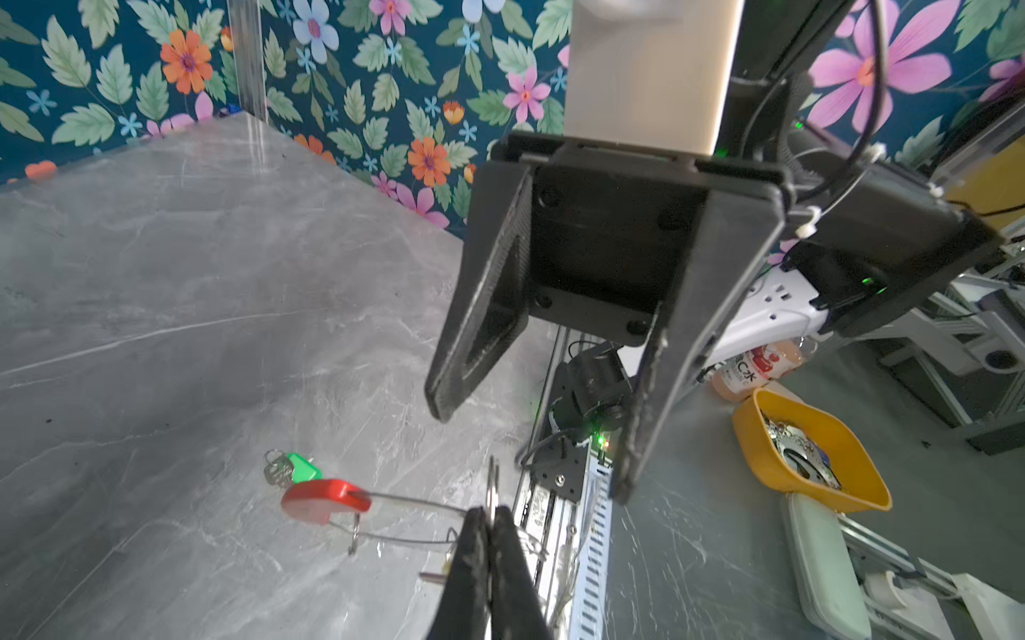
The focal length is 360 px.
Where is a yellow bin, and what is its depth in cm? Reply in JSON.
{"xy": [866, 494], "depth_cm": 60.9}
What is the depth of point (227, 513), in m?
0.33
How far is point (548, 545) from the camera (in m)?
0.42
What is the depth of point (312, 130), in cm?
72.4
